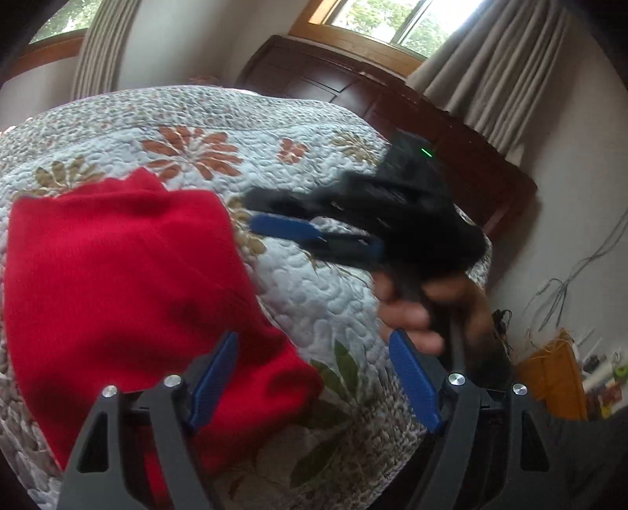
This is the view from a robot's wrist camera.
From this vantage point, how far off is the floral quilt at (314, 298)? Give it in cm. 23.6
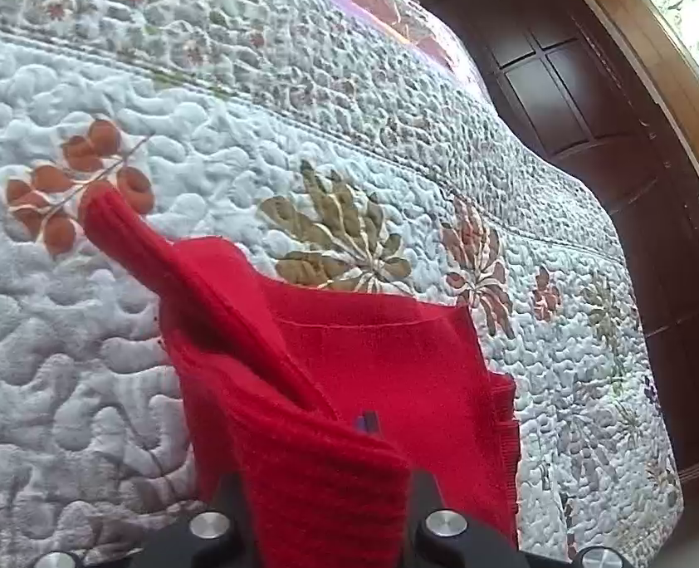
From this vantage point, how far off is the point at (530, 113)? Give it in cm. 138.3
